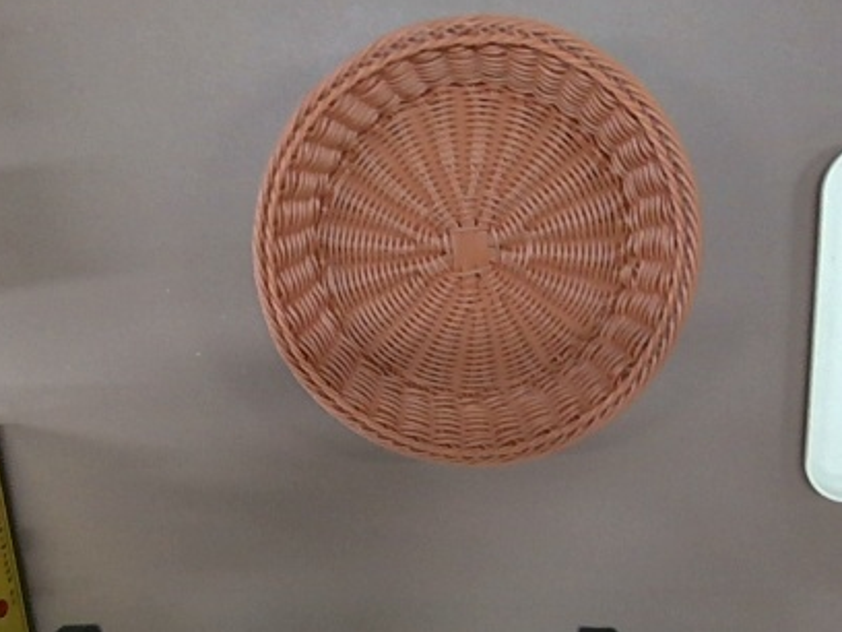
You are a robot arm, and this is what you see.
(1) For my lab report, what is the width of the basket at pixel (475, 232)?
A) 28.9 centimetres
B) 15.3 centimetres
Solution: A
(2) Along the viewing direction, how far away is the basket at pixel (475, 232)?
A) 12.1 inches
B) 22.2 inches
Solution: B
